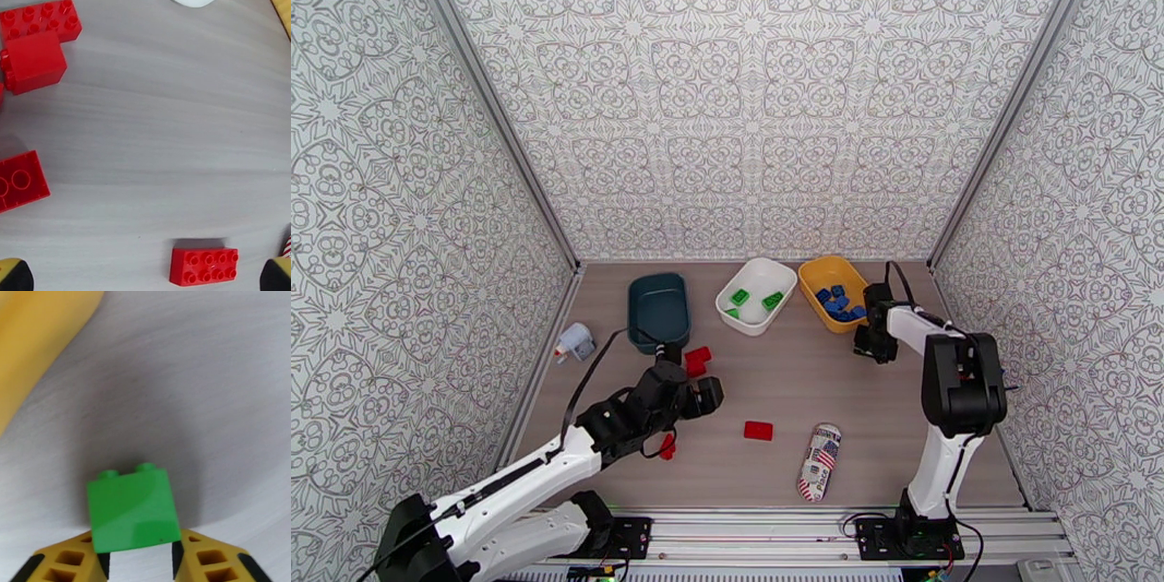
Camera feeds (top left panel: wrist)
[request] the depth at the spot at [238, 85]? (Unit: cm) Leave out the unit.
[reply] 32.7
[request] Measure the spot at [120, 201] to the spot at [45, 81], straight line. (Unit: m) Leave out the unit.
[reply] 0.109
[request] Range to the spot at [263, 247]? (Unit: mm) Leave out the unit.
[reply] 306
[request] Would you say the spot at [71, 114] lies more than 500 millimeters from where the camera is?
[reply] No
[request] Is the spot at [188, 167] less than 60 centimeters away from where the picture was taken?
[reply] Yes
